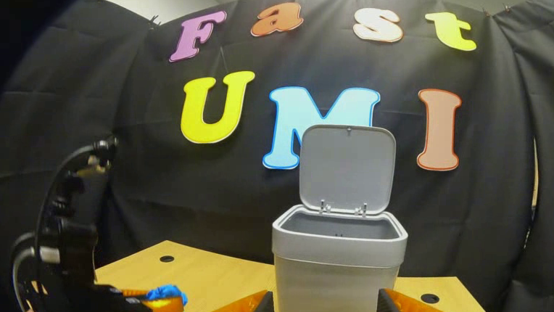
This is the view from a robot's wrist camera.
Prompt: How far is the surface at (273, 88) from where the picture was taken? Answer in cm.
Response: 75.7 centimetres

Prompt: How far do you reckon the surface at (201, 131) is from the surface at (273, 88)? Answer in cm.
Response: 30.8 centimetres

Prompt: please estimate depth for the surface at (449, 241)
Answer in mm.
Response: 550 millimetres

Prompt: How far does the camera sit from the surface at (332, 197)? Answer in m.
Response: 0.464 metres

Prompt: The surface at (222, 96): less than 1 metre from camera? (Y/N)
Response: Y

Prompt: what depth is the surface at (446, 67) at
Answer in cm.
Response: 58.6 centimetres

